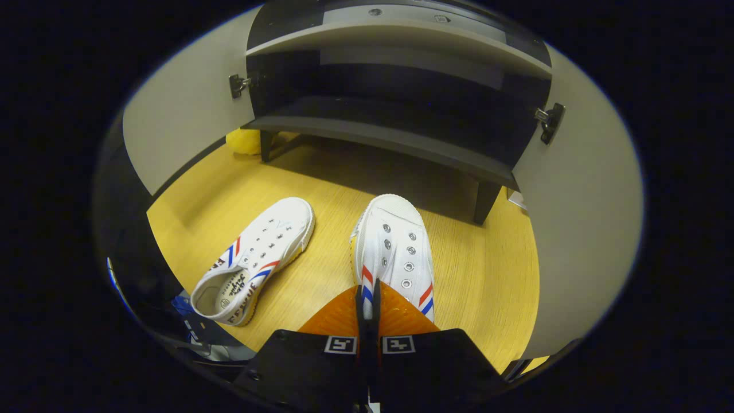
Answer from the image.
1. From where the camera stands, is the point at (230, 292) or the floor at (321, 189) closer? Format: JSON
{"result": "point at (230, 292)"}
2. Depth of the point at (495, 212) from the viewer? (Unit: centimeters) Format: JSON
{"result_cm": 28.4}
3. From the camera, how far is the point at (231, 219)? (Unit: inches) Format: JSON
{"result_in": 9.1}
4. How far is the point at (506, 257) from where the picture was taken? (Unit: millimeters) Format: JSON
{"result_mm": 220}
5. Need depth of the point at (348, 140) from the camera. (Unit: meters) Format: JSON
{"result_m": 0.212}
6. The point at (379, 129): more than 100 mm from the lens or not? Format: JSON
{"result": true}
